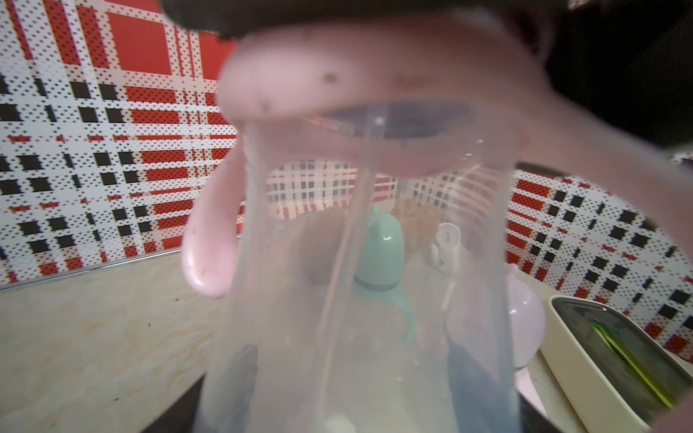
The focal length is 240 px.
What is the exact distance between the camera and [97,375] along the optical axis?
28.0 cm

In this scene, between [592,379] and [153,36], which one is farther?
[153,36]

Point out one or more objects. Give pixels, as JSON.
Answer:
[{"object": "clear baby bottle", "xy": [375, 300]}, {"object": "pink handle ring", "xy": [300, 85]}, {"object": "pink cap", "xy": [525, 329]}]

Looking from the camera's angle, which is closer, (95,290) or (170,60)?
(95,290)

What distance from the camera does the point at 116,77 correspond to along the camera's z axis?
388 mm

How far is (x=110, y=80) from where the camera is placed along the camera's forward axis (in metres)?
0.39

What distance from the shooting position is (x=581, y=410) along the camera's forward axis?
28.8 cm

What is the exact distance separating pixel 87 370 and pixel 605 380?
0.59m

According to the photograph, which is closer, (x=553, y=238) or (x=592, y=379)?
(x=592, y=379)

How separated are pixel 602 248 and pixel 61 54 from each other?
99.5cm

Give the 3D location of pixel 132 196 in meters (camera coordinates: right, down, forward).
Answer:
(-0.415, -0.032, 0.463)

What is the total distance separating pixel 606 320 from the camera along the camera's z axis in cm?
34.9

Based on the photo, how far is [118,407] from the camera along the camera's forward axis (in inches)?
10.03

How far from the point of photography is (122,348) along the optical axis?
31.0 cm

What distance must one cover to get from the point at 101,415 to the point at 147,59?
46.4 cm

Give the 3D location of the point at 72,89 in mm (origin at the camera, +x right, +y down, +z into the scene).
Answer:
(-419, -176, 365)

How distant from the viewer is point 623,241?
18.94 inches

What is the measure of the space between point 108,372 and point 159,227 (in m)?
0.30
